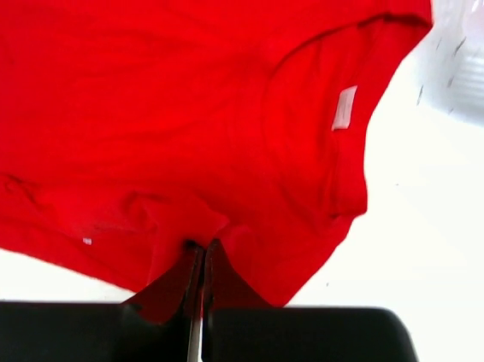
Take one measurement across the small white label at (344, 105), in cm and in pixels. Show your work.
Physical span: about 3.0 cm
Opposite edges: (340, 129), (349, 87)
Apparent span = sqrt((349 - 340)^2 + (129 - 87)^2) = 43 px
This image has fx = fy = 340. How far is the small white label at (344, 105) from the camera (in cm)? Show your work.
Depth = focal length * physical span / apparent span = 340 * 3.0 / 43 = 23.7 cm
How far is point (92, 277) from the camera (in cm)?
26.5
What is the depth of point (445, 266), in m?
0.287
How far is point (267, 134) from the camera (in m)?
0.249
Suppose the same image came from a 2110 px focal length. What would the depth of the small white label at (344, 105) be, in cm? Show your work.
Depth = focal length * physical span / apparent span = 2110 * 3.0 / 43 = 147.2 cm
